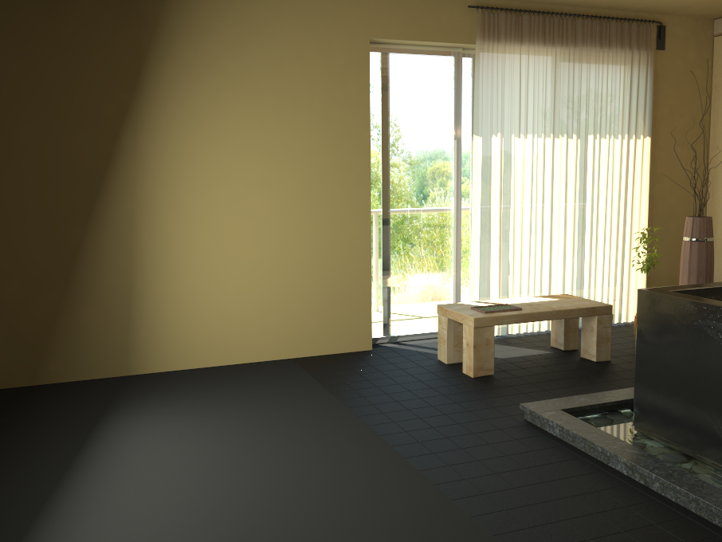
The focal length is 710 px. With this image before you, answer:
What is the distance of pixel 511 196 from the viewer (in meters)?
5.65

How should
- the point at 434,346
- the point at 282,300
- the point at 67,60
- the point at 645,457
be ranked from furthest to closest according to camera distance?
1. the point at 434,346
2. the point at 282,300
3. the point at 67,60
4. the point at 645,457

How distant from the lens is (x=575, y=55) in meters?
5.71

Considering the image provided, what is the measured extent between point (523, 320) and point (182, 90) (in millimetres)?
2740

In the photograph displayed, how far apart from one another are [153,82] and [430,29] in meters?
2.08

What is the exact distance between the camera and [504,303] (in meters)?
5.09

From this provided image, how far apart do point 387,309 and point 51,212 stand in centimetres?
255

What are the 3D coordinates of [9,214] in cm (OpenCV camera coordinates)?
(-219, -35, 438)

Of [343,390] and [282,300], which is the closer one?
[343,390]

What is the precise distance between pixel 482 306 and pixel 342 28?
2.21m

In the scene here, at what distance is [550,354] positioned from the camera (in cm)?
523

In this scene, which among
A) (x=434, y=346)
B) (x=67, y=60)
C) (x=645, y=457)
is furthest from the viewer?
(x=434, y=346)

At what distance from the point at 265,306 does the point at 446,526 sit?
2.64 m

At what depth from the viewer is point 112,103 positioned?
4.51 meters

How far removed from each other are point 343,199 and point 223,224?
894 millimetres

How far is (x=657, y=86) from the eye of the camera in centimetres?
608

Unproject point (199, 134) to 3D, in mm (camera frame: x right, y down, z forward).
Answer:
(-1090, -924, 4738)

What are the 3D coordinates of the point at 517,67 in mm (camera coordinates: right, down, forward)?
(1228, -1597, 5514)

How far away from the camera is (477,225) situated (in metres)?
5.55

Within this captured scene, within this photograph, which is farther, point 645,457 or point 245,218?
point 245,218

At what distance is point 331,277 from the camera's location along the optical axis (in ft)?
17.1

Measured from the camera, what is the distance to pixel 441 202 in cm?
566

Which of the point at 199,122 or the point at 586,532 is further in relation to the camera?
the point at 199,122
